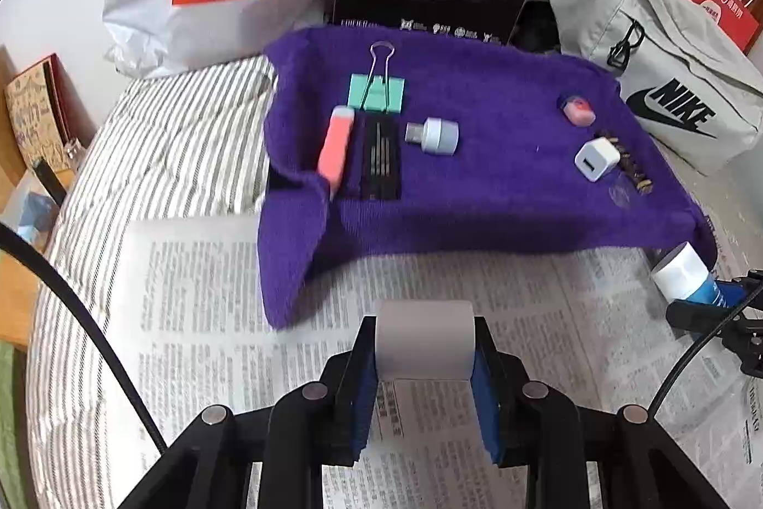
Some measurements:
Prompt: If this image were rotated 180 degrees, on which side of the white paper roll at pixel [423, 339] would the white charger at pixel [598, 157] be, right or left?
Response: left

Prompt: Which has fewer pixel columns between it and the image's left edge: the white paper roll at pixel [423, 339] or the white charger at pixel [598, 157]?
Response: the white paper roll

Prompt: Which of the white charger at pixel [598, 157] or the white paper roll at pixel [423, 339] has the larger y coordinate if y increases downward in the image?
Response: the white paper roll

